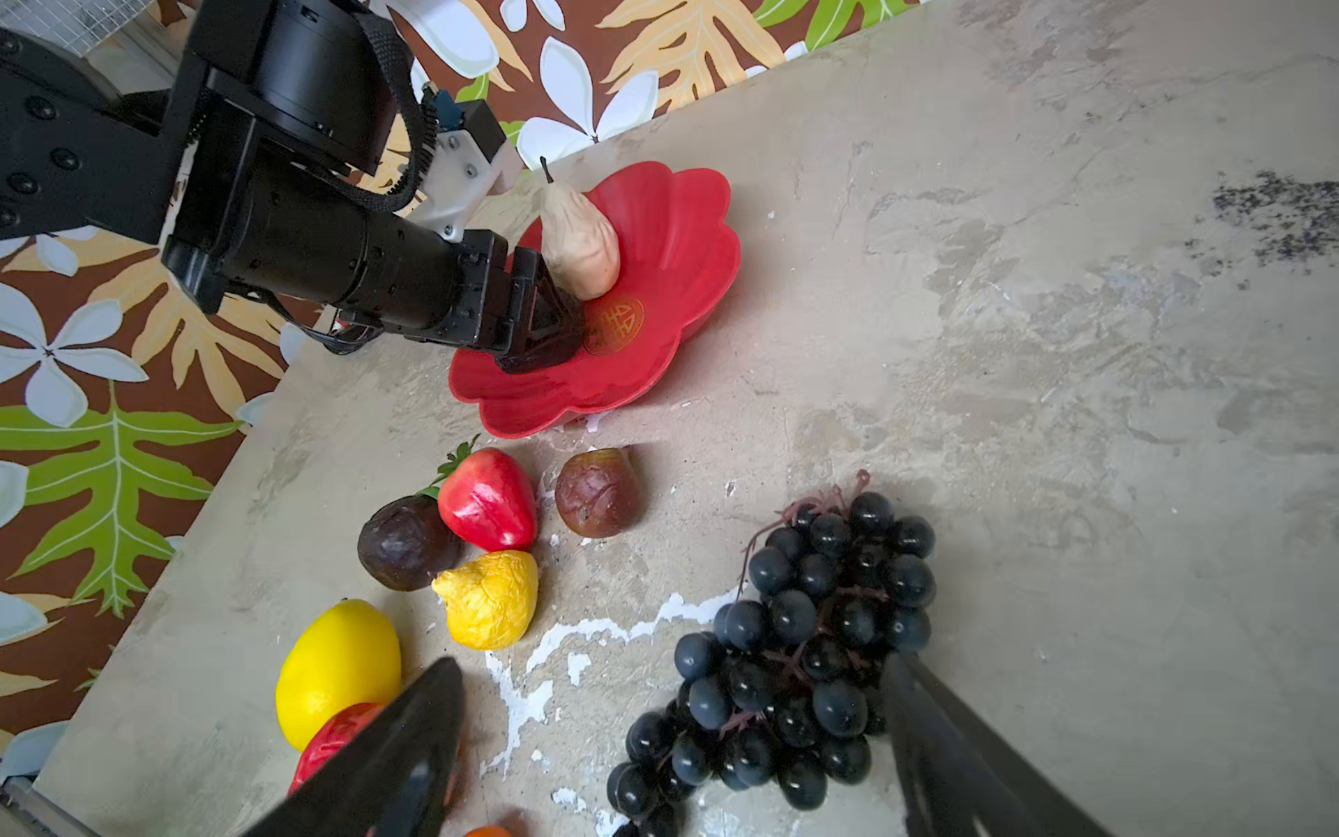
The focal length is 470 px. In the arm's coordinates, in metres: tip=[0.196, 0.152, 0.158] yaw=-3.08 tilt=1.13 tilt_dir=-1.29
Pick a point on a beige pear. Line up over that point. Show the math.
Beige pear: at (579, 251)
Spot straight below the gripper: (789, 723)
Error right in the image ~ -0.115 m
Error up in the image ~ 0.307 m
Image right, in the arm's axes = (cos(yaw), sin(yaw)) = (cos(-3.08), sin(-3.08)) = (-0.998, -0.062)
Image up, in the arm's axes = (-sin(yaw), cos(yaw)) = (0.062, -0.998)
Move = error right * image right + error up * image up = -0.115 * (-0.998, -0.062) + 0.307 * (0.062, -0.998) = (0.134, -0.299) m
Target = tip + move = (0.196, 0.152) + (0.134, -0.299) = (0.330, -0.147) m
Length of the move = sqrt(0.134**2 + (-0.299)**2) = 0.328 m
Lined up to begin with (within 0.02 m)? 0.328 >= 0.02, so no
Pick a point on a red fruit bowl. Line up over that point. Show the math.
Red fruit bowl: at (662, 207)
Spot straight below the gripper: (789, 723)
Error right in the image ~ -0.051 m
Error up in the image ~ 0.348 m
Image right, in the arm's axes = (cos(yaw), sin(yaw)) = (cos(-3.08), sin(-3.08)) = (-0.998, -0.062)
Image up, in the arm's axes = (-sin(yaw), cos(yaw)) = (0.062, -0.998)
Move = error right * image right + error up * image up = -0.051 * (-0.998, -0.062) + 0.348 * (0.062, -0.998) = (0.072, -0.344) m
Target = tip + move = (0.196, 0.152) + (0.072, -0.344) = (0.268, -0.192) m
Length of the move = sqrt(0.072**2 + (-0.344)**2) = 0.351 m
Lined up to begin with (within 0.02 m)? 0.351 >= 0.02, so no
